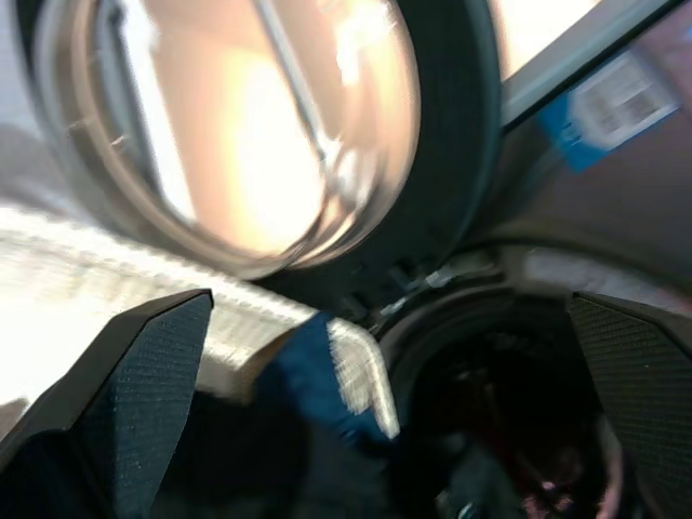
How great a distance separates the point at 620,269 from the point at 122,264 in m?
0.35

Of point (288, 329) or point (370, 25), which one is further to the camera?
point (288, 329)

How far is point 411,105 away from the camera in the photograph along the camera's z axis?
11.88 inches

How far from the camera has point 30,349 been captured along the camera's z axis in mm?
255

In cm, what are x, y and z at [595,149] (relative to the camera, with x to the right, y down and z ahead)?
(19.5, -8.9, 32.5)

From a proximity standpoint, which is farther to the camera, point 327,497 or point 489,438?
point 489,438

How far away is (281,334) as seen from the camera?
381mm

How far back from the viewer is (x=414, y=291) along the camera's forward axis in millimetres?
408

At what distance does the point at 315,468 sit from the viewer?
32.3 cm

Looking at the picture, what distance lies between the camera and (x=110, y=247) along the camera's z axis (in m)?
0.26

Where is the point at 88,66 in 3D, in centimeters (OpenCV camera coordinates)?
(-17.7, -13.6, 28.8)

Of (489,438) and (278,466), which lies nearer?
(278,466)

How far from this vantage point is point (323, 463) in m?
0.33

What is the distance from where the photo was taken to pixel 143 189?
0.33 m

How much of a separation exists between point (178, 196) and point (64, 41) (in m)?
0.12

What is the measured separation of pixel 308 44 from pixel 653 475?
0.28 m

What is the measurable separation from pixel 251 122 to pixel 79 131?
138 mm

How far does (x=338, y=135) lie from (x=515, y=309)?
223mm

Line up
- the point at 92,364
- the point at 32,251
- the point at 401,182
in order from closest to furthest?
the point at 92,364 < the point at 32,251 < the point at 401,182

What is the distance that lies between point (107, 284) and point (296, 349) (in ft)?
0.52

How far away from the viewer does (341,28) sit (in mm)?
274

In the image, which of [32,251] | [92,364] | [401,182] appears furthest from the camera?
[401,182]

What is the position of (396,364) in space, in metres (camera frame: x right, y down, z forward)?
(0.058, 0.113, 0.473)
